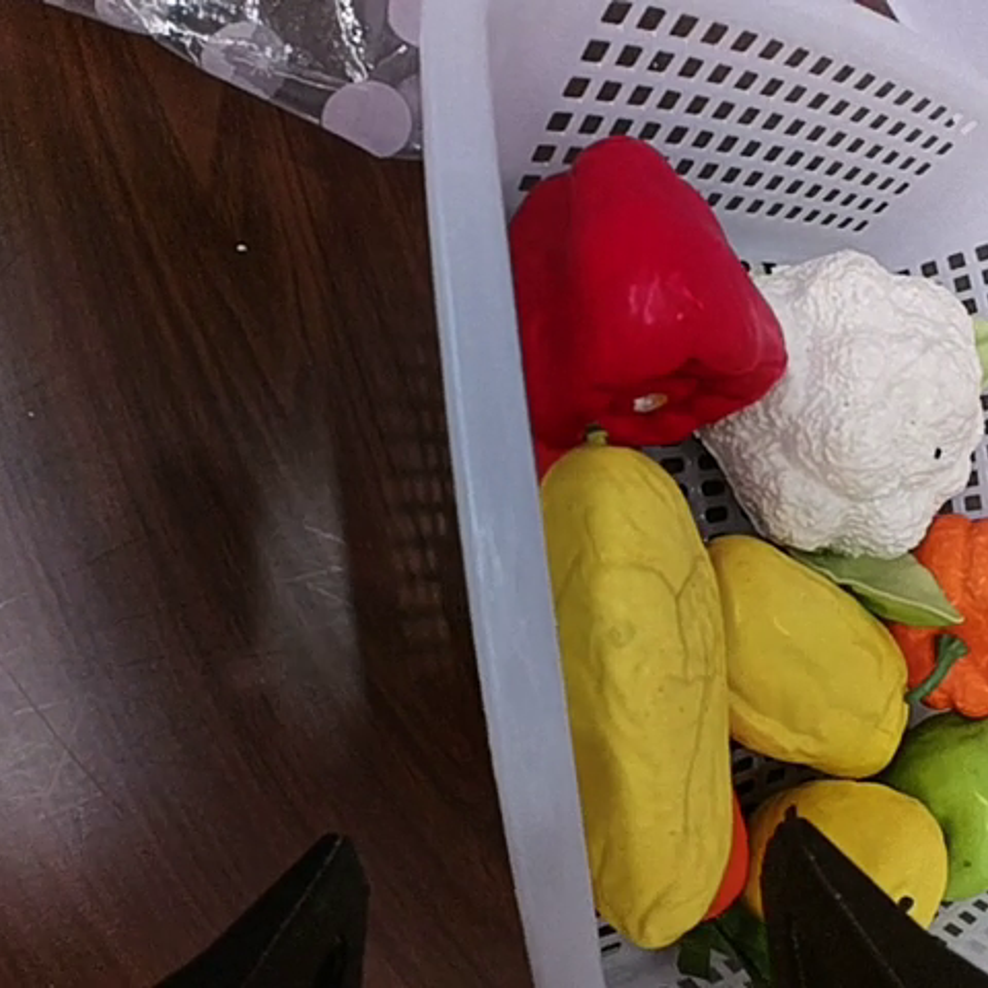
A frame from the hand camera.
(1) Shifting the cauliflower near 847,457 which way, right or left in the camera view, would widen the horizontal gap between it and the red pepper near 651,338?
Solution: right
(2) To pan the camera from the red pepper near 651,338 toward the cauliflower near 847,457, which way should it turn, right or left?
Solution: right
